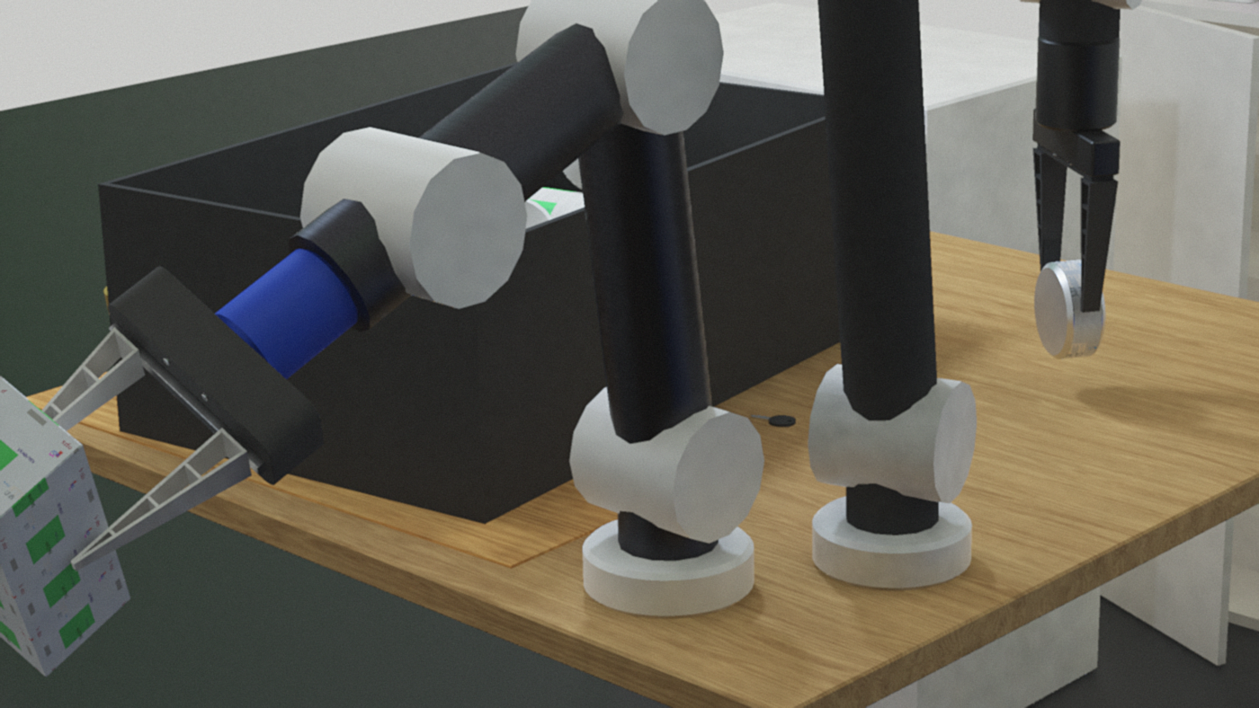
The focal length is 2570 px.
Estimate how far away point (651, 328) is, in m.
1.767
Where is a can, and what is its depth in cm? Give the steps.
Location: (1066, 314)
Opposite edges: (1065, 262), (1074, 357)
Size in pixels = sqrt((1074 - 1065)^2 + (357 - 262)^2) = 95 px
True size: about 8.3 cm
Depth = focal length * true size / size in pixels = 2570 * 8.3 / 95 = 224.5 cm
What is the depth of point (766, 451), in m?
2.143
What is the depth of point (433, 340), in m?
1.973
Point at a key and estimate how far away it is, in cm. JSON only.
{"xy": [777, 420], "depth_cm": 220.6}
